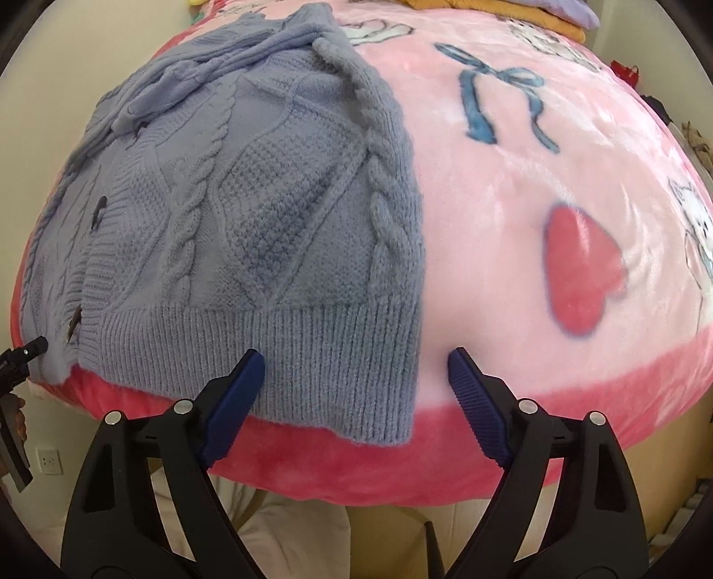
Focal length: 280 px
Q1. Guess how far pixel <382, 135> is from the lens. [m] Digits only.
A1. 0.121

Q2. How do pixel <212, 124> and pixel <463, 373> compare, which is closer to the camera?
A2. pixel <463, 373>

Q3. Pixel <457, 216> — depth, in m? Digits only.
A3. 0.133

